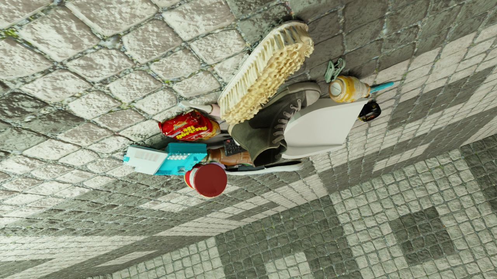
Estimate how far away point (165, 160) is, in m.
0.878
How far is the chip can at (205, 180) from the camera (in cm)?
99.2
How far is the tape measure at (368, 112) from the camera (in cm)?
109.4
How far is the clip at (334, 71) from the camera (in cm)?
77.6
